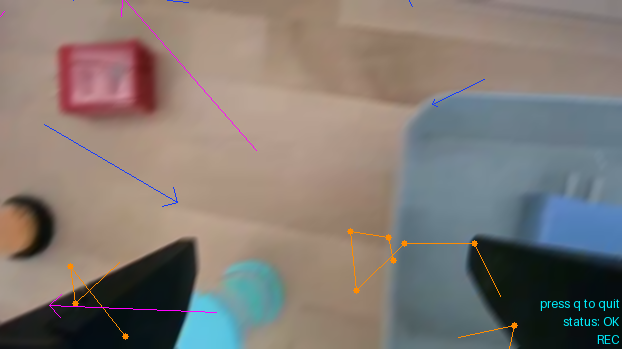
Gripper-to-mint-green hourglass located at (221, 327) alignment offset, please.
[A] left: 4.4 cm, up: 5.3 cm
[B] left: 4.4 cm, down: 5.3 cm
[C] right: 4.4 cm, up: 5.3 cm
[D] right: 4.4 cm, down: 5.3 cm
[B] left: 4.4 cm, down: 5.3 cm
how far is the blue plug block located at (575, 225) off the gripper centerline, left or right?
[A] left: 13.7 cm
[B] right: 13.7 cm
[B] right: 13.7 cm
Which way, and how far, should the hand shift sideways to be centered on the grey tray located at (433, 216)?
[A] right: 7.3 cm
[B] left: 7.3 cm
[A] right: 7.3 cm
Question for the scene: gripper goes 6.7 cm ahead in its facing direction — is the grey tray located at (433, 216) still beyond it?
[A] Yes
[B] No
[A] Yes
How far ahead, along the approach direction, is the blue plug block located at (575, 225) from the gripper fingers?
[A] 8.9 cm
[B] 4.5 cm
[A] 8.9 cm
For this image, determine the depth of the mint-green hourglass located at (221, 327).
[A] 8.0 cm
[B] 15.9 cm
[B] 15.9 cm
